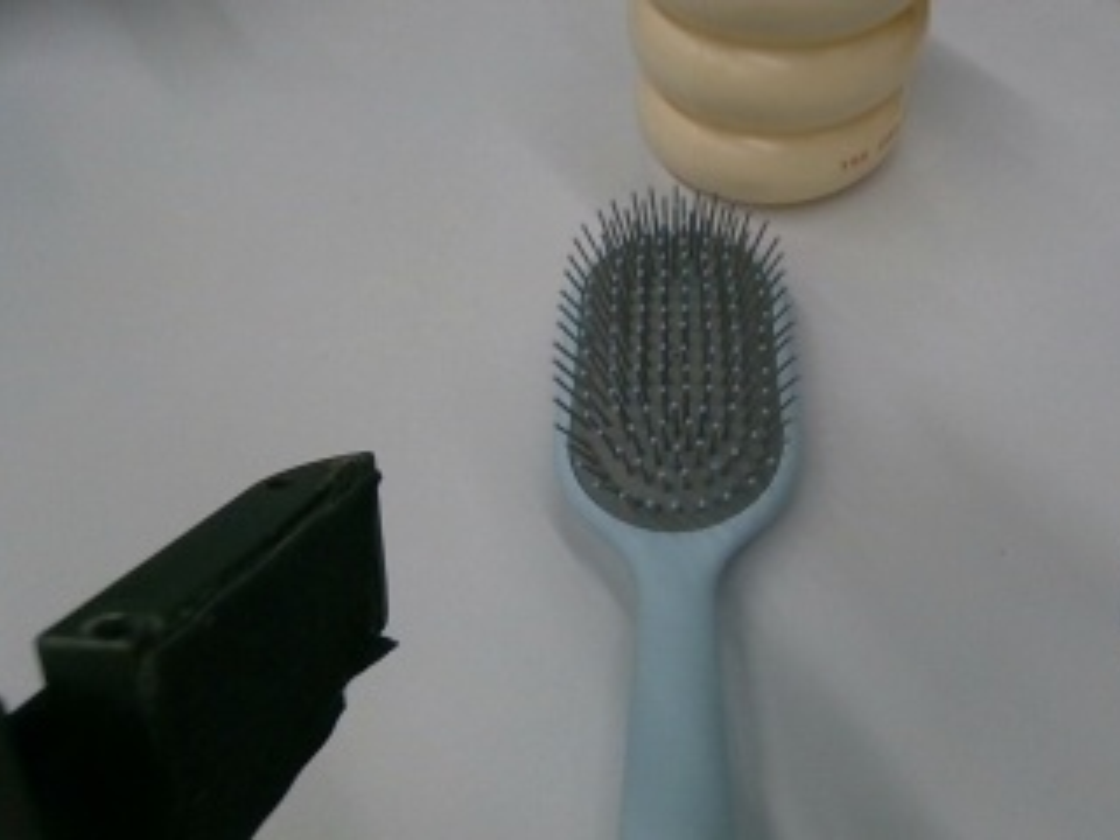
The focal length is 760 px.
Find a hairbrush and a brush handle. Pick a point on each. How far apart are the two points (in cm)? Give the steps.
Hairbrush: pixel (677, 362), depth ≈ 22.0 cm
Brush handle: pixel (677, 775), depth ≈ 17.4 cm
Gap in the image plane ≈ 9.8 cm
Depth gap = 22.0 − 17.4 = 4.6 cm
Straight-line distance = √(gap in the image plane² + depth gap²) = √(9.8² + 4.6²) = 10.8 cm
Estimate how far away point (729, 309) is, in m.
0.228
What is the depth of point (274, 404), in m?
0.250
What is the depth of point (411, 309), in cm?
26.7
